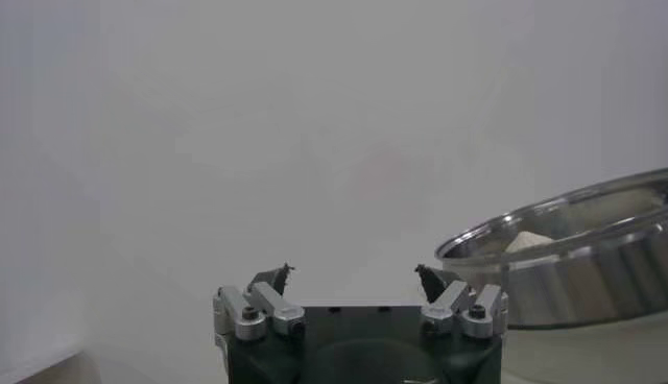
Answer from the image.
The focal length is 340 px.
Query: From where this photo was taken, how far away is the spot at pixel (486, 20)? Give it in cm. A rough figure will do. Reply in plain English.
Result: In this image, the depth of the spot at pixel (486, 20) is roughly 72 cm.
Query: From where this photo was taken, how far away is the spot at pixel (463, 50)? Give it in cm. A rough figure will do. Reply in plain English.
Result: In this image, the depth of the spot at pixel (463, 50) is roughly 71 cm.
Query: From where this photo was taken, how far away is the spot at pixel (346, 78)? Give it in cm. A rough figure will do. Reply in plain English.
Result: In this image, the depth of the spot at pixel (346, 78) is roughly 69 cm.
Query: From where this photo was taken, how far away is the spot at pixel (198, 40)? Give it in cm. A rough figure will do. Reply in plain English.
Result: In this image, the depth of the spot at pixel (198, 40) is roughly 67 cm.
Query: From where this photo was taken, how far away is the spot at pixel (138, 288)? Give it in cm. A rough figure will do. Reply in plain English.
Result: In this image, the depth of the spot at pixel (138, 288) is roughly 66 cm.
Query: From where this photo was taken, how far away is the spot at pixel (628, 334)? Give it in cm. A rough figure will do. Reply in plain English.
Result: In this image, the depth of the spot at pixel (628, 334) is roughly 27 cm.
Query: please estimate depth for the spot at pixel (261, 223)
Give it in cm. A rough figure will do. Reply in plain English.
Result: Looking through the camera, the spot at pixel (261, 223) is about 68 cm away.
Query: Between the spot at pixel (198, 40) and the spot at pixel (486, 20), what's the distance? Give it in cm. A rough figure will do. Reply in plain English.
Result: Between the spot at pixel (198, 40) and the spot at pixel (486, 20), the distance is 59 cm.
